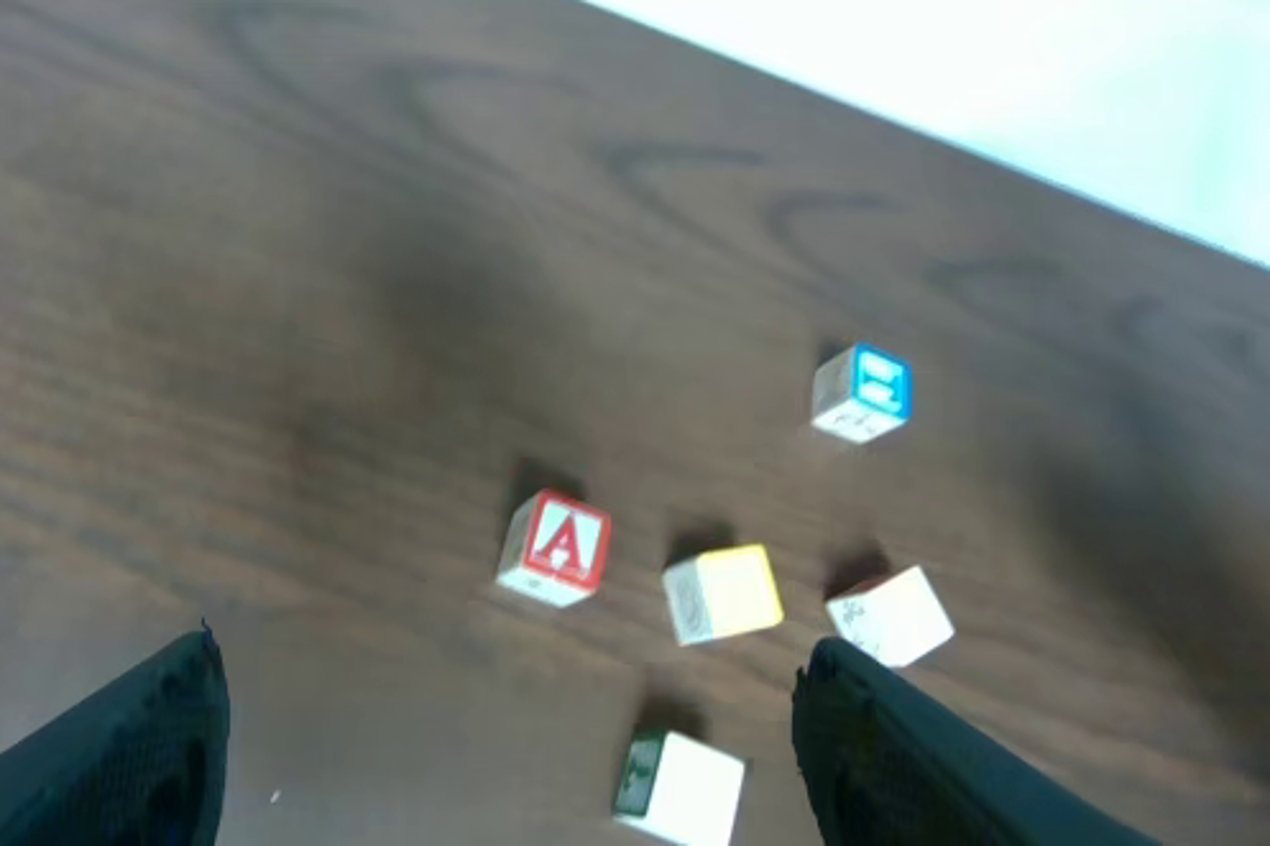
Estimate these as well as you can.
1. How wide is the block at (721, 581), for grasping purposes? Measure in inches. Just the number.
1.6
2. Let me know the depth of the block at (721, 581). Measure in inches. Just the number.
12.0
